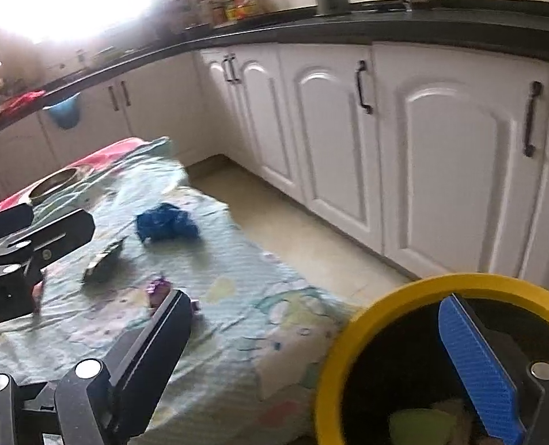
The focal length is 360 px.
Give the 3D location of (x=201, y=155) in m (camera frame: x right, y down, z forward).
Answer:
(-0.399, -0.357, 1.863)

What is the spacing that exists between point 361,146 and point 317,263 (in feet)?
1.527

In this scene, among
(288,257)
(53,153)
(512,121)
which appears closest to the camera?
(512,121)

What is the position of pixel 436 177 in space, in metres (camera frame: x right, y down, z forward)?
(0.334, -0.091, 0.673)

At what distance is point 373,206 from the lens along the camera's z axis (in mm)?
918

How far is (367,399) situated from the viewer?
1.168ft

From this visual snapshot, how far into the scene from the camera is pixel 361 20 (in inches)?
24.79

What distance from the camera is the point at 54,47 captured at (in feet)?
5.391

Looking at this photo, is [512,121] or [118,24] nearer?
[512,121]

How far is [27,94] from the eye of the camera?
4.259ft

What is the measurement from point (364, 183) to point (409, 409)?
2.093 feet

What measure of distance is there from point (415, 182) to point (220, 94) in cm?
109.0

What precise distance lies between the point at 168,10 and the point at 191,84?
68.1cm

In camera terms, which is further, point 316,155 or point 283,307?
point 316,155

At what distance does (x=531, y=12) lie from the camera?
0.676 m

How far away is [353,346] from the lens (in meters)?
0.305

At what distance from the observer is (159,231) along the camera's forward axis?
41.0 cm

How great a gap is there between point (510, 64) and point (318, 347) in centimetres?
49.2

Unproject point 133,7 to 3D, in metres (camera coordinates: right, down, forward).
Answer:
(-0.911, -1.299, 1.764)

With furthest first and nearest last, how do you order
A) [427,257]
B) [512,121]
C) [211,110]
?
[211,110]
[427,257]
[512,121]

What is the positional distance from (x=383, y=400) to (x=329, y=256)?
0.819m

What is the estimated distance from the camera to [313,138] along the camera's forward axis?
1.033 meters

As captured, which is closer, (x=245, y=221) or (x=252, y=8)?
(x=245, y=221)
